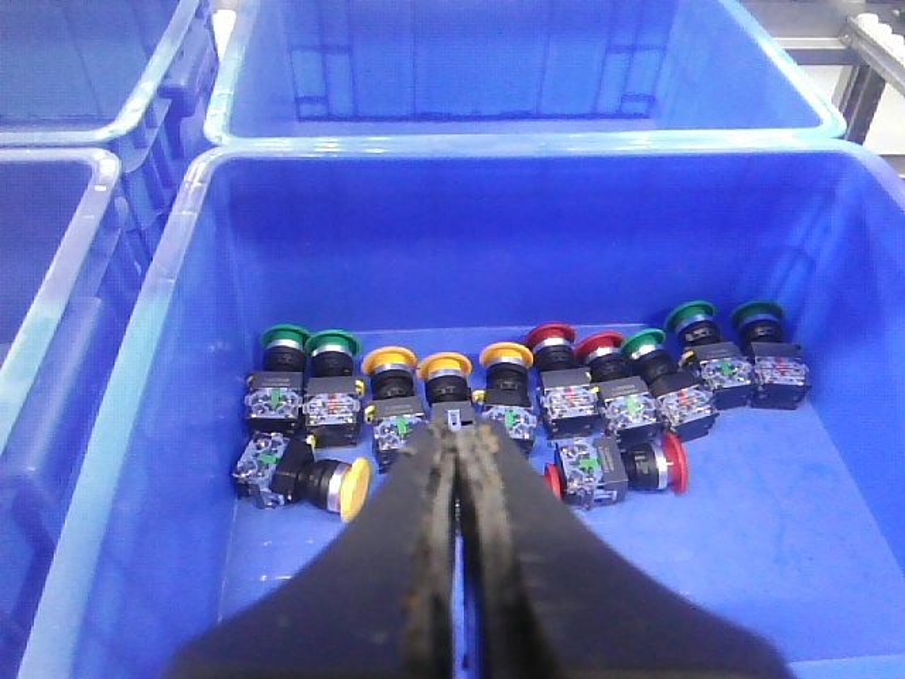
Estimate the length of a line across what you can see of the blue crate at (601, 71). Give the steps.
Actual span ≈ 42.6 cm
Edges: (219, 75), (805, 75)
Span in pixels = 805 − 219 = 586 px
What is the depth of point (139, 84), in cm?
47.0
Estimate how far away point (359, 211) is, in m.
0.448
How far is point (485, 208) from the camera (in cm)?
45.4
